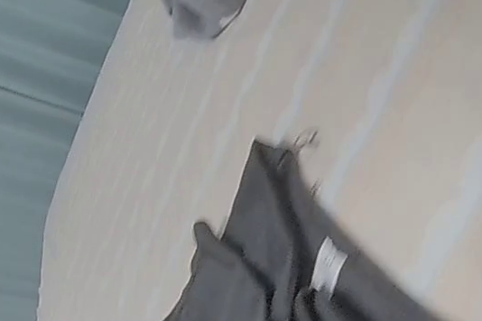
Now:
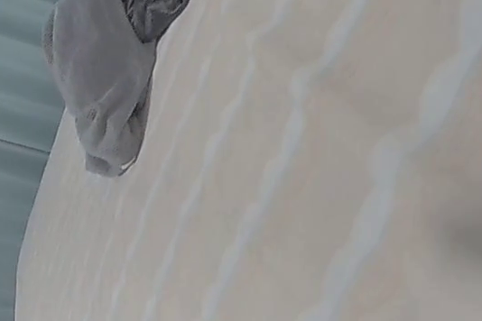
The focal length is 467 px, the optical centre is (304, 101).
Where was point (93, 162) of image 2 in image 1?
[185, 22]
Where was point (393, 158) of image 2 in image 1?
out of view
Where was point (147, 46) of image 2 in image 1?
out of view
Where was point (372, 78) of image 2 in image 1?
out of view
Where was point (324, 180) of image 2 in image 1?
out of view
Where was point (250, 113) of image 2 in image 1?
out of view
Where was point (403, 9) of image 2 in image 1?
out of view
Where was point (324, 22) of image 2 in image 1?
out of view
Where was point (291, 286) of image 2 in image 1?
out of view
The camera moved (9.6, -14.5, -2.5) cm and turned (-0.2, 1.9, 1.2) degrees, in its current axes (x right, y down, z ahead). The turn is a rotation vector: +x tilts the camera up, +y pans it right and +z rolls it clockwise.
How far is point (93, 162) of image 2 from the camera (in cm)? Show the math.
Same point in image 1: (185, 22)
Lens distortion: too large to triangulate
Depth by eye ≈ 50.0 cm
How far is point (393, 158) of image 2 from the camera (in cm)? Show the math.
Same point in image 1: out of view, so can't triangulate
Depth by eye ≈ 16.4 cm
